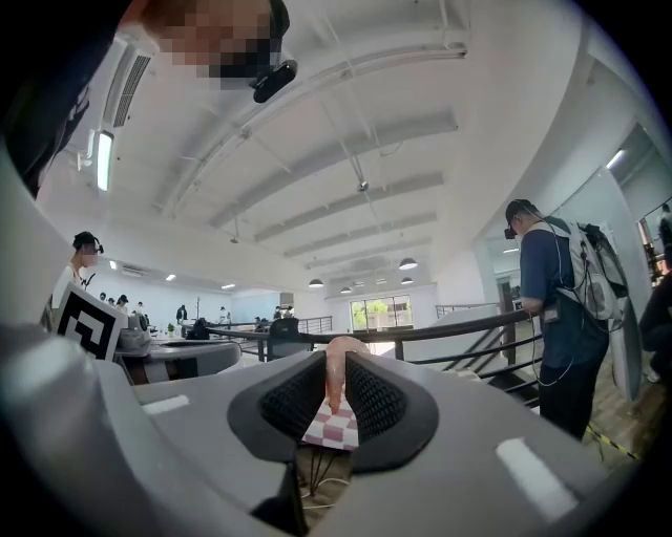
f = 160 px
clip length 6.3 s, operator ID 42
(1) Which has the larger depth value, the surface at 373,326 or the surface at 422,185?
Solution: surface at 373,326
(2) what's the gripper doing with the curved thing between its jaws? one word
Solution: Holding
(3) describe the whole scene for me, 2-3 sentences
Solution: A fisheye view from a gripper with black textured jaws, with a curved pinkish-orange item between them and a pink and white checkered surface below. Around it is a large white room with dark railings, hanging lamps and a window at the back. Several people are around, including one on the right in a dark cap wearing a light backpack with cables.
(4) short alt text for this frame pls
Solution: Gripper view inside a bright white workspace
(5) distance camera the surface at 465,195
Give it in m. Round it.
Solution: 2.3
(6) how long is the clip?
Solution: The clip is 6.3 s long.
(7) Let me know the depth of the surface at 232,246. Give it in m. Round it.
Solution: 4.1
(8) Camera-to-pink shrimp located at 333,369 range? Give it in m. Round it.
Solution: 0.1
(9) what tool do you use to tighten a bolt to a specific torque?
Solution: A torque wrench
